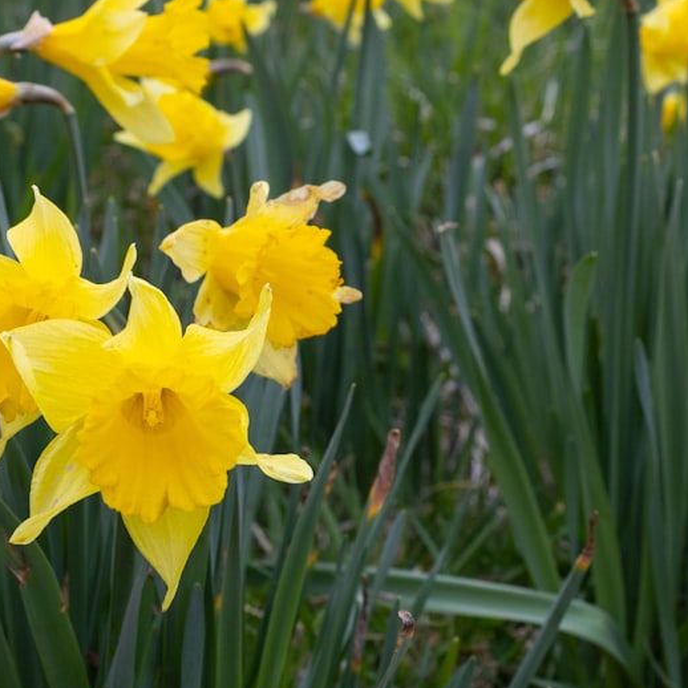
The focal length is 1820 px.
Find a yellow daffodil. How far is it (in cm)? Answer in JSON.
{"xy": [144, 421], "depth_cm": 50.4}
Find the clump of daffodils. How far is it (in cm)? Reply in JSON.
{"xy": [140, 369], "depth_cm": 49.0}
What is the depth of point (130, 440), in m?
0.49
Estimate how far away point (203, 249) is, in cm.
54.3
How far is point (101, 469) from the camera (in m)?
0.49
